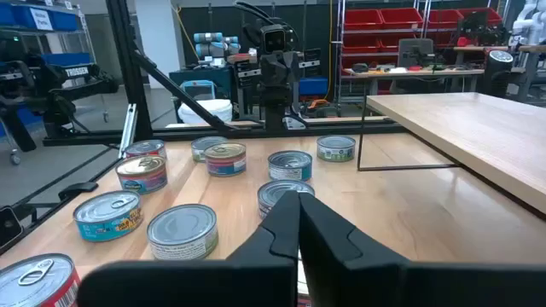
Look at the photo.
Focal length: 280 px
Are the gripper fingertips closer than 200 mm to the gold-lidded tin at <141, 170>? Answer: no
Is the blue-lidded tin at <107, 214> located at the right of the gripper, in this picture? Answer: no
Tell me the horizontal and vertical moves to align the end effector with the red-sided tin at <38, 280>. [mm] Roughly is fine. Reply in plain English. Answer: 246 mm left and 156 mm down in the gripper's own frame.
Robot self-check: advance 100 mm in gripper direction; still short of the blue-lidded tin at <107, 214>? Answer: yes
After going 200 mm forward, am I still short of the red-sided tin at <38, 280>? Answer: no
